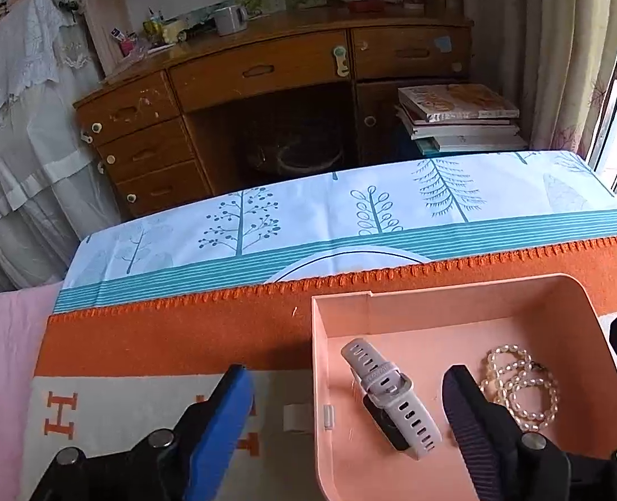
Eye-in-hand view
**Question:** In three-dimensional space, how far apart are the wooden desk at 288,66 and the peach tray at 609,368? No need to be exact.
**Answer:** 93 cm

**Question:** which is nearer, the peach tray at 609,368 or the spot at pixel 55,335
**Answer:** the peach tray at 609,368

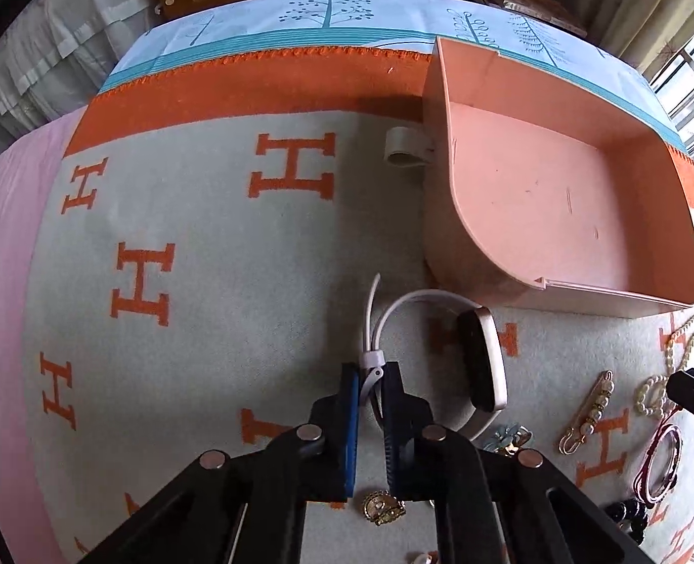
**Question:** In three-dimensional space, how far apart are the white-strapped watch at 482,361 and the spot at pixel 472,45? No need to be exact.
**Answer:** 16 cm

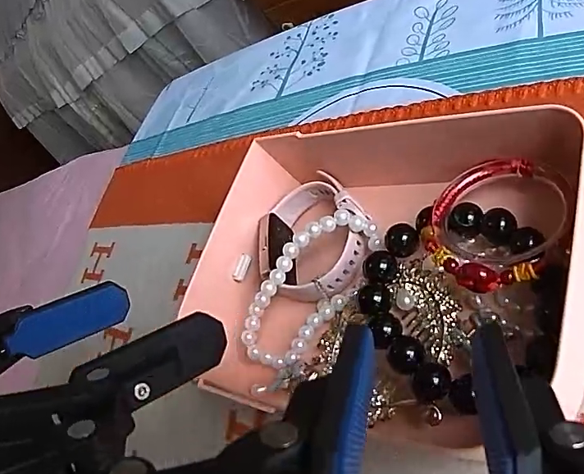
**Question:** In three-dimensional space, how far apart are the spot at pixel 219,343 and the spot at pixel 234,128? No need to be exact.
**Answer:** 28 cm

